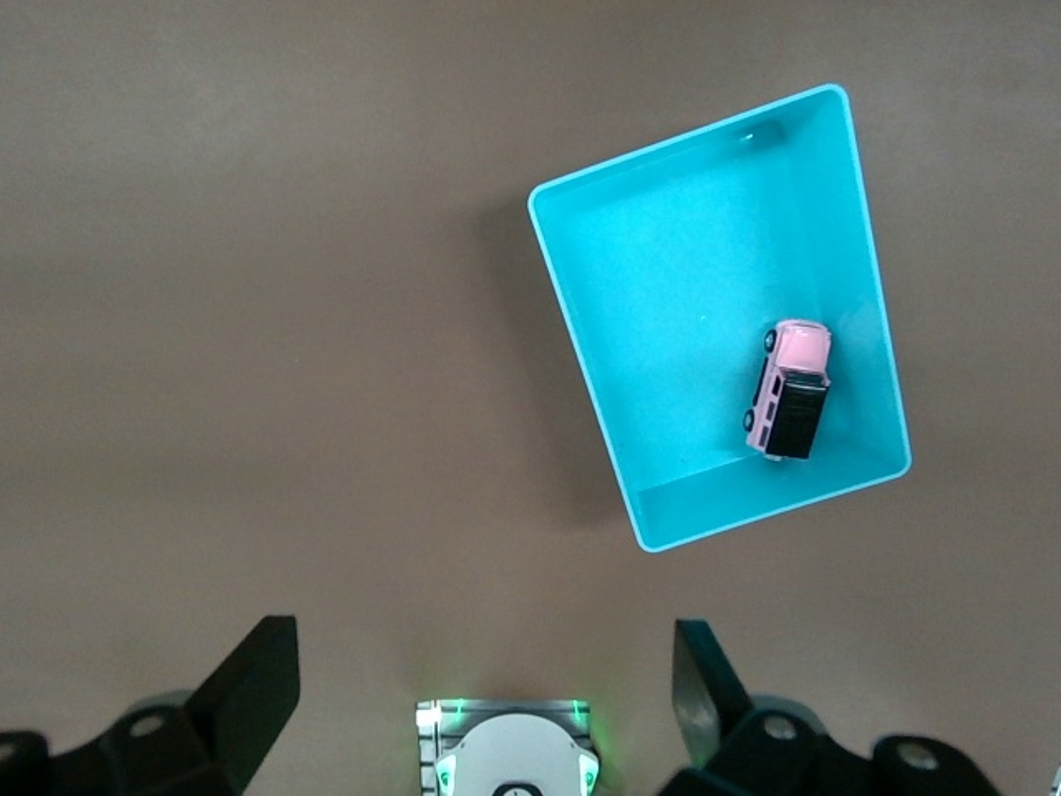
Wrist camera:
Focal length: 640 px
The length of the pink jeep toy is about 12.8 cm.
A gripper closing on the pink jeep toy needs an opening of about 5.7 cm.
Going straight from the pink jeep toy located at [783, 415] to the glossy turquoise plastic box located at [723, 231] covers 17.4 cm.
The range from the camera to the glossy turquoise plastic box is 57.8 cm.
